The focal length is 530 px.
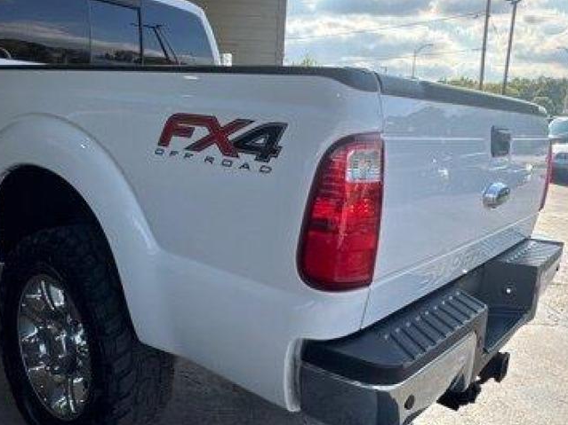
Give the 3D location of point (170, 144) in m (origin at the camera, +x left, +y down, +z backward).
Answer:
(0.35, -0.21, -1.62)

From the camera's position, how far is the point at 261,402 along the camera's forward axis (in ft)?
9.08

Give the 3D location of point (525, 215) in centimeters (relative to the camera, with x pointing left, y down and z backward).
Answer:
(-118, 1, -267)

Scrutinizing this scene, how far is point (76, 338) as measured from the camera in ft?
6.80

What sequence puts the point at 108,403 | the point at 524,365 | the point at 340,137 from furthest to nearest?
the point at 524,365 → the point at 108,403 → the point at 340,137

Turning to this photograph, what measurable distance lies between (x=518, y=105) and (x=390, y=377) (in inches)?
62.2

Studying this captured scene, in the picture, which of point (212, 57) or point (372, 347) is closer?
point (372, 347)

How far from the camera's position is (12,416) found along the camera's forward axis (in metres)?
2.44

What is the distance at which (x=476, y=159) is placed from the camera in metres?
1.95

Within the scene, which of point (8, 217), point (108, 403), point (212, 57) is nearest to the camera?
point (108, 403)

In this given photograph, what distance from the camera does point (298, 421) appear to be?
2.62 metres

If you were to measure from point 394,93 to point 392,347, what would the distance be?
698 millimetres

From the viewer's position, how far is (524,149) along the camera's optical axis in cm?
245

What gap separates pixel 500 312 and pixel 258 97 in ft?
5.11

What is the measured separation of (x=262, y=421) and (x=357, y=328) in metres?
1.34

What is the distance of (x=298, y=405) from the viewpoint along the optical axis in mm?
1494

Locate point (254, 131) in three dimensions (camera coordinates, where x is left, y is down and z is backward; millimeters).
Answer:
(82, -219, -1436)

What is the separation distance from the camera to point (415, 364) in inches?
57.4

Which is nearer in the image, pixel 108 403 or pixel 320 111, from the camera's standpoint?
pixel 320 111

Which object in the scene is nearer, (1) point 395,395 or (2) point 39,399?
(1) point 395,395

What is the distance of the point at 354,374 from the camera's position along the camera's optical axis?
4.63 ft

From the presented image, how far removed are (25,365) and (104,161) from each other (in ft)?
3.50

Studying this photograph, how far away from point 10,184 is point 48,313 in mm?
672
